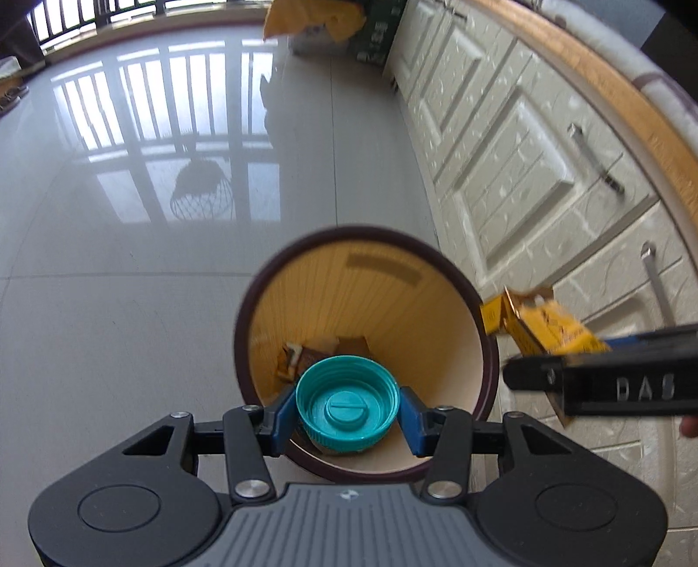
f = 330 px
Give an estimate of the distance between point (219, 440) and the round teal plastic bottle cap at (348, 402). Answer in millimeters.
74 mm or so.
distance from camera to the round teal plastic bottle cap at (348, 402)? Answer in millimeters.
Maybe 151 mm.
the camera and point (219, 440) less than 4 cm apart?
no
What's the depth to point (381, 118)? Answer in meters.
Around 0.845 m.
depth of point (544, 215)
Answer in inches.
About 13.6 in.
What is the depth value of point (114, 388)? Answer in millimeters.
About 440 mm from the camera.
